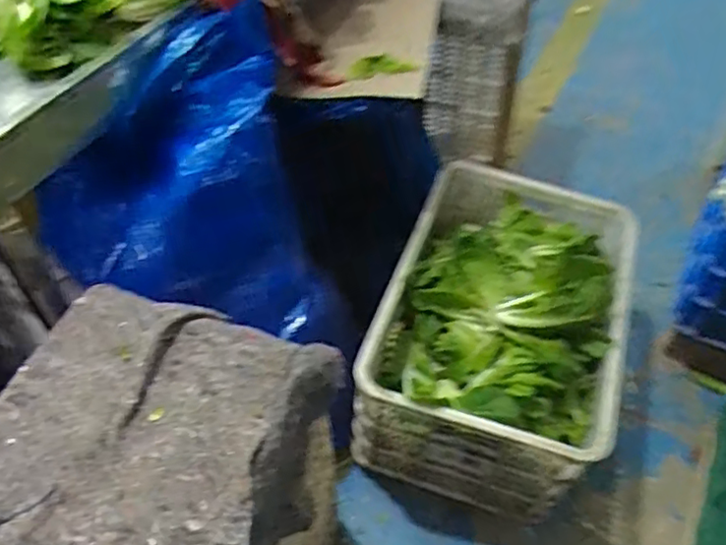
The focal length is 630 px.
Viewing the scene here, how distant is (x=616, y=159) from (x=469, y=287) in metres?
0.859

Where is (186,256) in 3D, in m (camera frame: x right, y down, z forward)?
(-0.282, -0.026, 1.012)

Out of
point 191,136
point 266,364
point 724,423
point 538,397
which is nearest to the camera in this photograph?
point 266,364

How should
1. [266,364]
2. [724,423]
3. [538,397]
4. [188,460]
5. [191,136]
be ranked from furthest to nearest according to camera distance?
[724,423]
[538,397]
[191,136]
[266,364]
[188,460]

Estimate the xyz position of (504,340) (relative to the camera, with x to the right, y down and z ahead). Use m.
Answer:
(0.244, 0.118, 1.098)

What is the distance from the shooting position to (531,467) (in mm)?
1036

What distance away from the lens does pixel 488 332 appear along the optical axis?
111.3cm

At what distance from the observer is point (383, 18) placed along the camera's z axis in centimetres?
111.8

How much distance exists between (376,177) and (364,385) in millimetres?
468

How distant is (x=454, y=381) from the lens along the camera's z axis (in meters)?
1.124

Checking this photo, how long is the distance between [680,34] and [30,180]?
1611 mm

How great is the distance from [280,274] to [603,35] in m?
1.228

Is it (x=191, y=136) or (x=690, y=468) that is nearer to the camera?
(x=191, y=136)

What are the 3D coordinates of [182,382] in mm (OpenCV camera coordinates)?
(-217, 132, 761)

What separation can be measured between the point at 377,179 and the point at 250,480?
78.0 cm

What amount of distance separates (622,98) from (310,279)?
1108 millimetres

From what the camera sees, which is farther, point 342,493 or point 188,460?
point 342,493

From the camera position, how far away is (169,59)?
0.941 meters

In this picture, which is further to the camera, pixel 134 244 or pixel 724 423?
pixel 724 423

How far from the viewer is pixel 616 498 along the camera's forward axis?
4.061 ft

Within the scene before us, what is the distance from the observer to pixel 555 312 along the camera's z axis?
1066 mm

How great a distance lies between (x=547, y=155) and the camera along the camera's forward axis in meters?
1.670

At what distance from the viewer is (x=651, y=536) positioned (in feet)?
3.922
